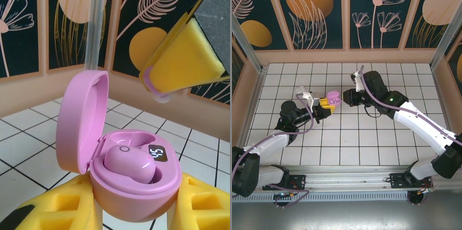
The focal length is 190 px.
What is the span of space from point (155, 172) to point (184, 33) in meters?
0.070

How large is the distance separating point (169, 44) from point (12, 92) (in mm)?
597

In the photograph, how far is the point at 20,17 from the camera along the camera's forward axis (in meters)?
0.540

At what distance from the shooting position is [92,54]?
0.846 meters

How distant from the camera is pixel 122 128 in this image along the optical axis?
61.9cm

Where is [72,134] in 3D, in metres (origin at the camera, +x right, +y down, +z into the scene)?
(-0.018, 0.008, 0.082)

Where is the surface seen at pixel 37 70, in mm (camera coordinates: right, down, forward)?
(-257, -147, 646)

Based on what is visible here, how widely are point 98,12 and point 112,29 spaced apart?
87 mm

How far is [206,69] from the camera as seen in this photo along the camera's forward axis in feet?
0.311

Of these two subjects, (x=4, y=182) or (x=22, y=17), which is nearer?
(x=4, y=182)

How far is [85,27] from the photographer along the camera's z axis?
780 millimetres

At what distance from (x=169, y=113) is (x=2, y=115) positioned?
59.6cm

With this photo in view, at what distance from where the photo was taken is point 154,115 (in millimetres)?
748

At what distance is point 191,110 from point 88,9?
57.7cm

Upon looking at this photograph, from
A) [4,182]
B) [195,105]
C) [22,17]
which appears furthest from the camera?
[195,105]

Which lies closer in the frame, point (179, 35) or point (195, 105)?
point (179, 35)

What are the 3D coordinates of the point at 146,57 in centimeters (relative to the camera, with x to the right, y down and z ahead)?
(12.5, -23.3, 75.8)

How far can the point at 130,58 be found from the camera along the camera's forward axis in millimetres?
791

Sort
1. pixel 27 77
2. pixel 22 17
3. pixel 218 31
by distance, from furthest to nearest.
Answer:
pixel 27 77 → pixel 22 17 → pixel 218 31

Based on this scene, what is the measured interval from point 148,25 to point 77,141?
736mm

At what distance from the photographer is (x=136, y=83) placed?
813mm

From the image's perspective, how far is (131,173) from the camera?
0.077 meters

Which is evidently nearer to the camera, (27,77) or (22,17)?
(22,17)
